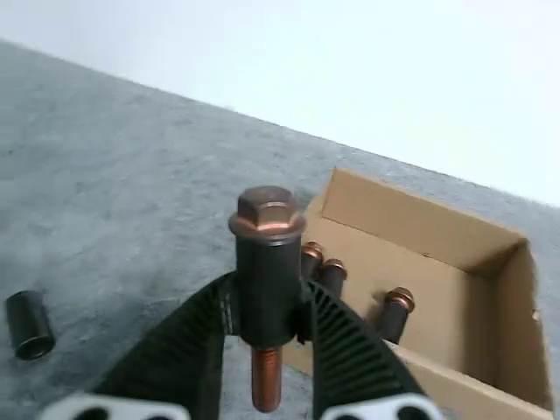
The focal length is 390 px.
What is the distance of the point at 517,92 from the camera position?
0.386 meters

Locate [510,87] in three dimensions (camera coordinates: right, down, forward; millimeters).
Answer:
(214, -120, 385)

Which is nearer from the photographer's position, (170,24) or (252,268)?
(252,268)

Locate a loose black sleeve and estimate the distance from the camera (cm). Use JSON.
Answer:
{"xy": [25, 325], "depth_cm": 20.1}

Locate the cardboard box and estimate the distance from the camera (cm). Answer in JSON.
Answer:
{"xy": [420, 218], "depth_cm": 30.9}

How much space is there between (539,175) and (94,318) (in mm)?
439

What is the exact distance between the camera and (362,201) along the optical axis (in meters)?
0.320

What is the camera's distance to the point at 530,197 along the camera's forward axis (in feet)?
1.444

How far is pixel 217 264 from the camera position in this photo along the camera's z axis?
276 millimetres

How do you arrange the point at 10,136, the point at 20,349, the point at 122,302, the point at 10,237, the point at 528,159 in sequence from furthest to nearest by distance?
the point at 528,159 > the point at 10,136 > the point at 10,237 > the point at 122,302 > the point at 20,349

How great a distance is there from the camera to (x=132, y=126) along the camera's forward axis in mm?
402

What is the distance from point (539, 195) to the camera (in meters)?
0.436

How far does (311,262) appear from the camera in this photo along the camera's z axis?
0.272 m

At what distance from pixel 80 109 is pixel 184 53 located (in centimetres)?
12.8

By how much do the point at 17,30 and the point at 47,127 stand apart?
0.224 m

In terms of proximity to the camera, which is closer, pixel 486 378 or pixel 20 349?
pixel 20 349

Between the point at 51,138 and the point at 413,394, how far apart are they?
15.09 inches

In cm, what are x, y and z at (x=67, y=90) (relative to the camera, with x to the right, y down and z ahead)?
(-24.5, -13.2, 43.5)

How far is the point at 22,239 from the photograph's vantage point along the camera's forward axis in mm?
261
